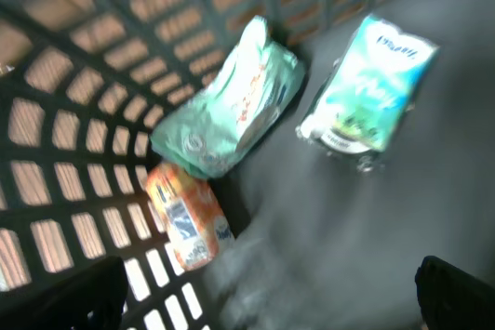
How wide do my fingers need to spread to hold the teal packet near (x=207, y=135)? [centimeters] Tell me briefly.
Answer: The width across the teal packet near (x=207, y=135) works out to 5.2 cm.
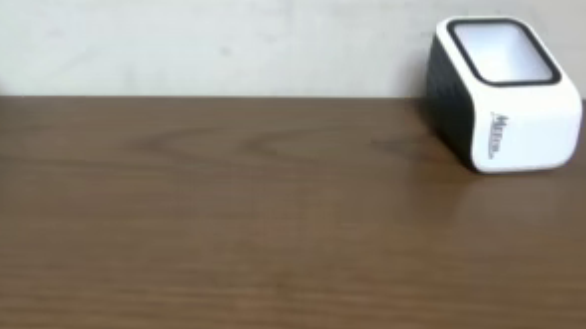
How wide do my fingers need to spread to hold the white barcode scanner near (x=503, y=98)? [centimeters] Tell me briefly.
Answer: The width across the white barcode scanner near (x=503, y=98) works out to 11.9 cm.
